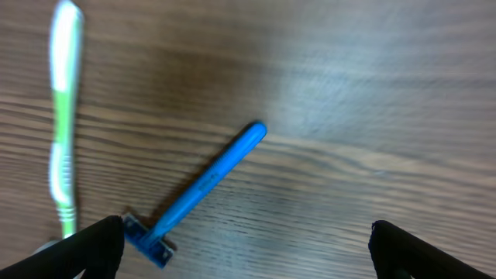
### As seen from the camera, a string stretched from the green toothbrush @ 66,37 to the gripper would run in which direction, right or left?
right

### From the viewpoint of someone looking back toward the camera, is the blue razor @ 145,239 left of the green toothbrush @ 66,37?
yes

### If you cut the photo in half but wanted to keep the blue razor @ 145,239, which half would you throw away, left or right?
right

